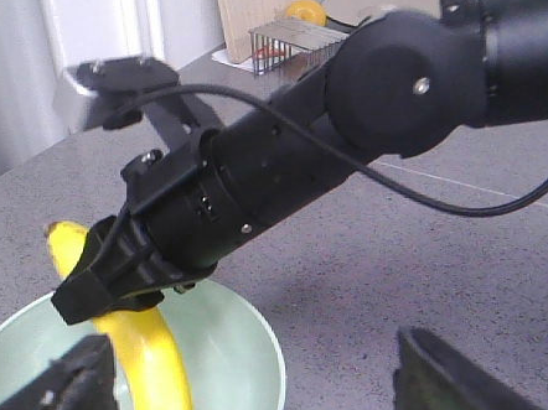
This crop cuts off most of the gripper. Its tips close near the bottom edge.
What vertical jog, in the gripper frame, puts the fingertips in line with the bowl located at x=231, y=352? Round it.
The up/down move of the end effector in its own frame that lines it up with the bowl located at x=231, y=352 is 16 centimeters down.

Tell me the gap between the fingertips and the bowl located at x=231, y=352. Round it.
Measured from the fingertips, the bowl located at x=231, y=352 is 32 centimeters away.

